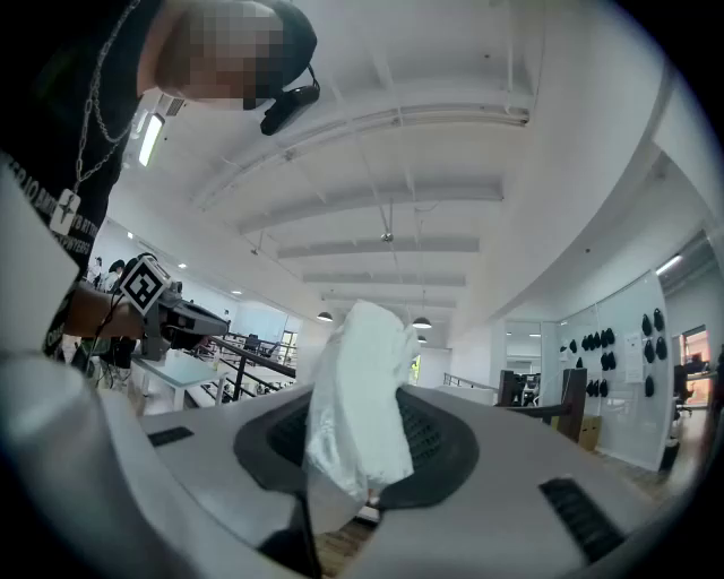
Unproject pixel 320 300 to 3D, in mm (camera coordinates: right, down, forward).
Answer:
(-1588, 278, 6436)

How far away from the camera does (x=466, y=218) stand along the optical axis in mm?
2611

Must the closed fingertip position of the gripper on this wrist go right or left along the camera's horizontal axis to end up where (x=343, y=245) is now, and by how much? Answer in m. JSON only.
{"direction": "left", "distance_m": 0.462}

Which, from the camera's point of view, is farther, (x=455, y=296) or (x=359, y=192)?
(x=455, y=296)

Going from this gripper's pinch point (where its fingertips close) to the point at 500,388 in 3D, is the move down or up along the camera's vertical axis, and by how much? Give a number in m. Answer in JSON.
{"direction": "down", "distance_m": 1.261}

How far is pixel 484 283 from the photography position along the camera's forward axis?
9.498 ft

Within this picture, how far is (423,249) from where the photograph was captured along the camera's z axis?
139.28 inches

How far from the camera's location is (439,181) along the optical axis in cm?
208.9

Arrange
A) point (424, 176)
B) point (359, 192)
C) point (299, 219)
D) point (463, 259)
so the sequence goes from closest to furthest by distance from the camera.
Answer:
point (424, 176) < point (359, 192) < point (299, 219) < point (463, 259)

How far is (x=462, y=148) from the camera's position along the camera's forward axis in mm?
1539

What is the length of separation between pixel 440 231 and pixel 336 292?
4.400 m

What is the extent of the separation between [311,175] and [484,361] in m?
4.776

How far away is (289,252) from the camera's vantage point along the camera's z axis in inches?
185.70

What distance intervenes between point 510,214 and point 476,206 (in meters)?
0.649

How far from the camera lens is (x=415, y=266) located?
172.82 inches

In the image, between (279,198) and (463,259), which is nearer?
(279,198)

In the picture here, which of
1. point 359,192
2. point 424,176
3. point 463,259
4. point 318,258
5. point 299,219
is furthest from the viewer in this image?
point 318,258

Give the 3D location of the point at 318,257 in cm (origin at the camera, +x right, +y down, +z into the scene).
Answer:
(-126.2, -103.7, 479.5)

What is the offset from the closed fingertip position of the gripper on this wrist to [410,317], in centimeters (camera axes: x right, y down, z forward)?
(195.0, 92.7, 661.8)

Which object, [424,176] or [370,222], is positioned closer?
[424,176]

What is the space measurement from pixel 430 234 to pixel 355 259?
2.117 m

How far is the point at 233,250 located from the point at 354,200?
13.254 feet

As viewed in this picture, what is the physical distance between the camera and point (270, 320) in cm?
585.2

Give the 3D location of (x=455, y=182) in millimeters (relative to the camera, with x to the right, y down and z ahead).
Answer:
(1344, -1594, 2030)

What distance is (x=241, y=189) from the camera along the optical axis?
255.2cm

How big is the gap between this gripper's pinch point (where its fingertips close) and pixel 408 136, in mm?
2486

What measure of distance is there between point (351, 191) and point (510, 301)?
2899 mm
